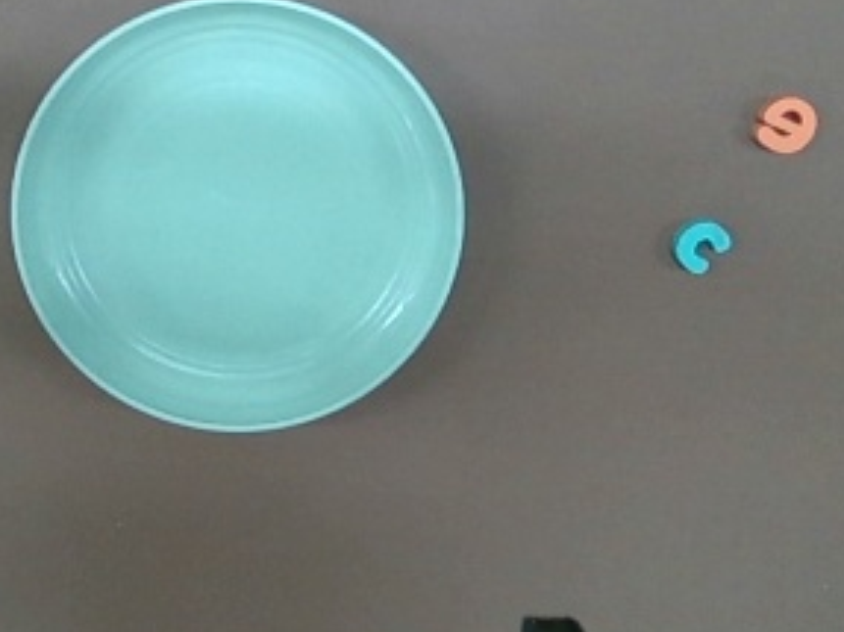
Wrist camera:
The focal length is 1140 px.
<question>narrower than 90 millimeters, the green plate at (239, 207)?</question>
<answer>no</answer>
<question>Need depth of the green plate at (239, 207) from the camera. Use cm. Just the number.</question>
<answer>51.7</answer>
